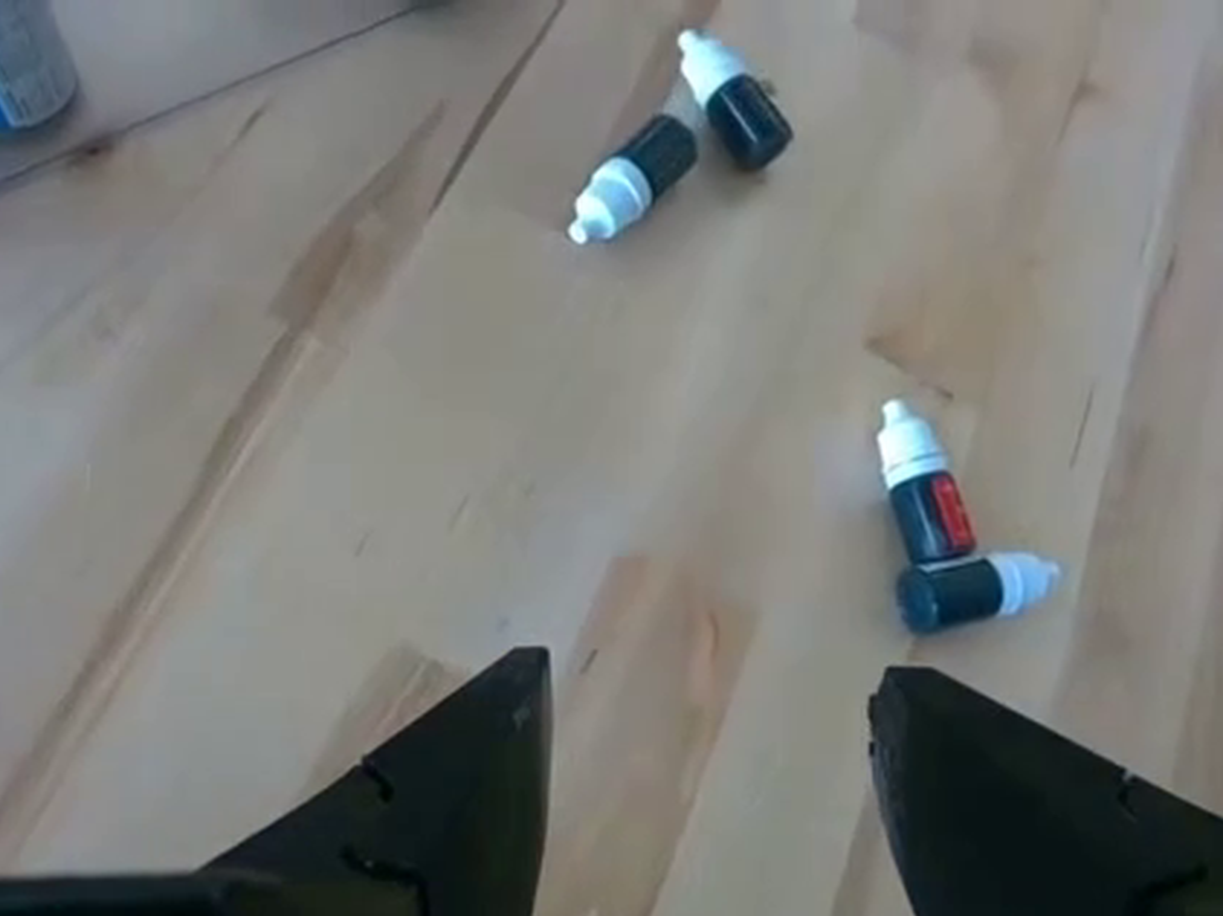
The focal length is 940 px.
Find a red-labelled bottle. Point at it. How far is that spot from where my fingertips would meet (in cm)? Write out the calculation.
Where the fingertips would meet: at (724, 695), depth ≈ 11.0 cm
Red-labelled bottle: at (914, 465), depth ≈ 26.4 cm
Forward = object depth - fingertip depth = 26.4 - 11.0 = 15.4 cm
Right of the fingertips ≈ 6.8 cm
Down from the fingertips ≈ -3.8 cm
Distance = √(forward² + right² + down²) = √(15.4² + 6.8² + (-3.8)²) = 17.3 cm
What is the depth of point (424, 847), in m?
0.061
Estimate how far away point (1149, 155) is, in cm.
34.8
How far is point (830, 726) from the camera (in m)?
0.251
